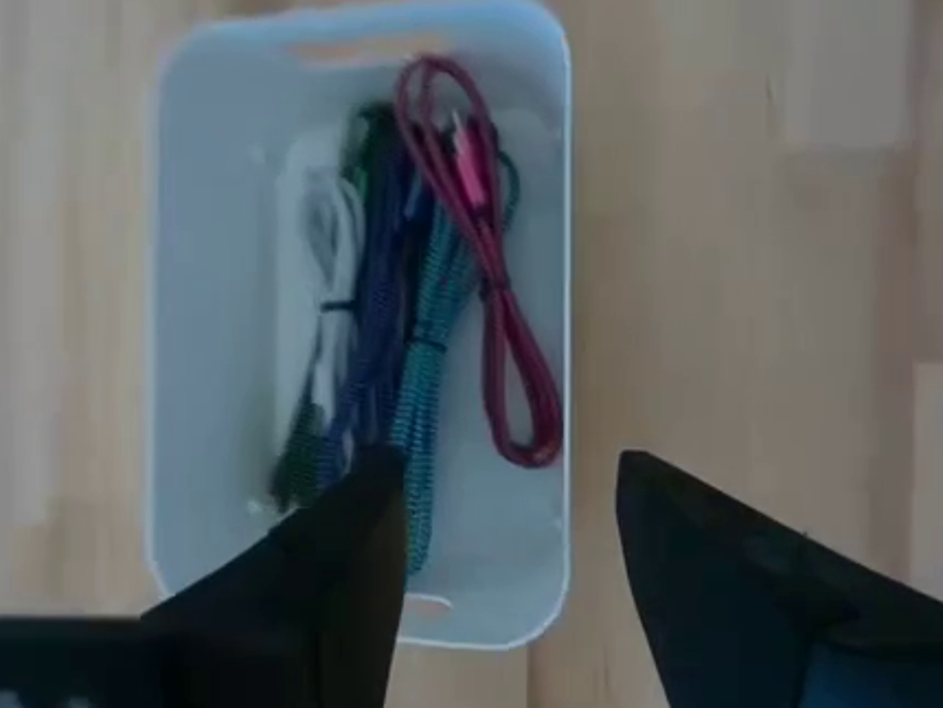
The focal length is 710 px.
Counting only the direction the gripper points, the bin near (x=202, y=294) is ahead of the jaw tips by 0.167 meters.
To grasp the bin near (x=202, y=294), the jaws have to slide left.
